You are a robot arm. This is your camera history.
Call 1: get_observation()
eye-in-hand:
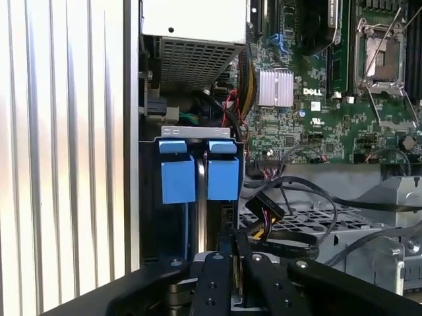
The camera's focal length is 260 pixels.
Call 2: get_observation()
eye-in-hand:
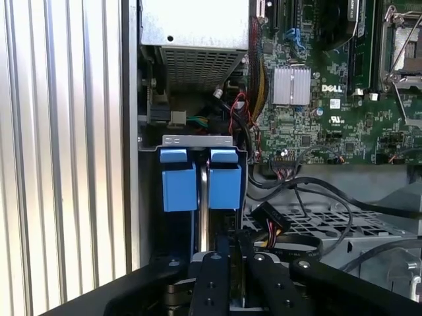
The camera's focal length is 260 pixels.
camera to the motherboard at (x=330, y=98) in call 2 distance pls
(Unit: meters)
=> Estimated at 0.315 m.
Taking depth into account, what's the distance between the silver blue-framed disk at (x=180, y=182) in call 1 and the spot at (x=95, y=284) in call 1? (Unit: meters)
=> About 0.221 m.
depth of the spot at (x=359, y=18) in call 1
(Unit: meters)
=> About 0.341 m.
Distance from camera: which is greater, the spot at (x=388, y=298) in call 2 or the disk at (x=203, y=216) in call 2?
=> The disk at (x=203, y=216) in call 2 is deeper.
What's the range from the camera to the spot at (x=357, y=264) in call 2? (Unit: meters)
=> 0.236 m, roughly.
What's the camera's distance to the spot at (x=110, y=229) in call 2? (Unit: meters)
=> The spot at (x=110, y=229) in call 2 sits about 0.313 m away.
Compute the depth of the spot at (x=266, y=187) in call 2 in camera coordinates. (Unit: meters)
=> 0.310 m or so.
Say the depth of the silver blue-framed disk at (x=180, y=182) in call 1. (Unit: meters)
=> It's about 0.165 m away.
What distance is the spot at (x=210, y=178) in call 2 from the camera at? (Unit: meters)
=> Roughly 0.167 m from the viewpoint.
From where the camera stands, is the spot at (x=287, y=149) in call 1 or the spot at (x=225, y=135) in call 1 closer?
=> It looks like the spot at (x=225, y=135) in call 1 is nearer.
